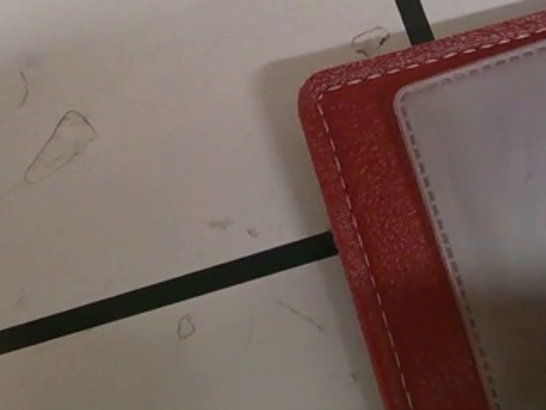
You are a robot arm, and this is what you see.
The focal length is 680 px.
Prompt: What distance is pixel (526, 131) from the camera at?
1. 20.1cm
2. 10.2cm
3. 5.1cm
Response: 2

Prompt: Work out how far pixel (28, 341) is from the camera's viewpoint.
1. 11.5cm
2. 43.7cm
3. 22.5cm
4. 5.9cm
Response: 1

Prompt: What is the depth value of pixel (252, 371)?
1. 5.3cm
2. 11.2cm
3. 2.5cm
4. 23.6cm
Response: 2

